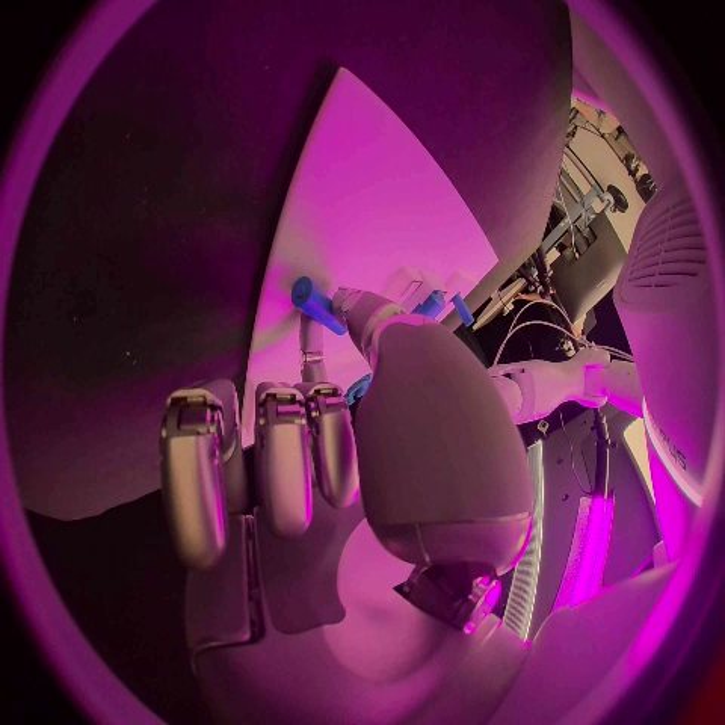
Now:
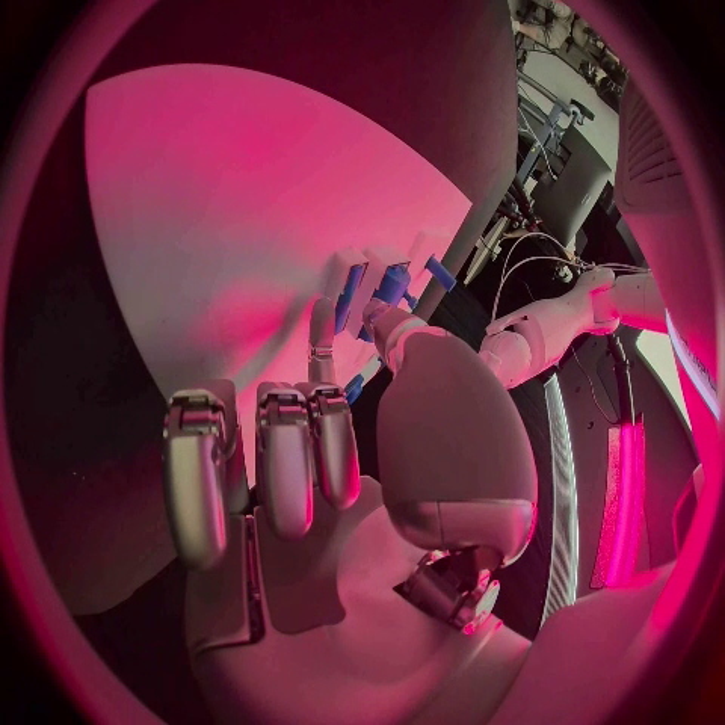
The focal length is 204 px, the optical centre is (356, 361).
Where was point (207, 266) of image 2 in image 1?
[339, 238]
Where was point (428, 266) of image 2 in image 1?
[453, 300]
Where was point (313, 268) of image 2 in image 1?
[387, 270]
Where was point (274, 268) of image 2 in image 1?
[369, 259]
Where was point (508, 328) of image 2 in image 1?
[506, 375]
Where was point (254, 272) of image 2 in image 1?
[358, 257]
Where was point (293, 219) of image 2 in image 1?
[392, 233]
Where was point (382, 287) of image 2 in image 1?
[425, 304]
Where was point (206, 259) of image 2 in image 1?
[341, 233]
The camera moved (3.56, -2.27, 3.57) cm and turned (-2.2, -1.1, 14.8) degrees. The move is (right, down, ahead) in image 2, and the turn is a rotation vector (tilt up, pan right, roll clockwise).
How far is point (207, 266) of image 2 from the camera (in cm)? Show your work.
In image 1: (339, 238)
Lens distortion: too large to triangulate
Depth: about 6.2 cm
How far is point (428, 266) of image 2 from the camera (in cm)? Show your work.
In image 1: (453, 300)
Lens distortion: too large to triangulate
Depth: about 24.4 cm
